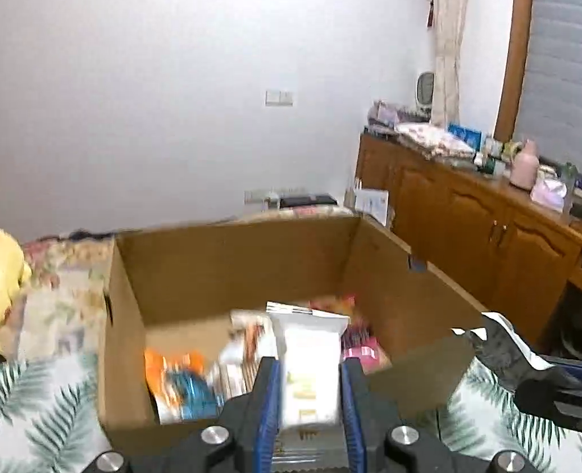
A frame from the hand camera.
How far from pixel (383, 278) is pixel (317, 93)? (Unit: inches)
approx. 73.4 inches
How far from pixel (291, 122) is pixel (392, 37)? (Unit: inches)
approx. 36.5 inches
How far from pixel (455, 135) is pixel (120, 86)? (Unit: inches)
approx. 73.6 inches
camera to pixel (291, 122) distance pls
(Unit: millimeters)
approx. 2052 millimeters
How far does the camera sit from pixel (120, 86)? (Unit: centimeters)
approx. 155.3 centimeters
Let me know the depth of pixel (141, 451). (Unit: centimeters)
approx. 16.1 centimeters
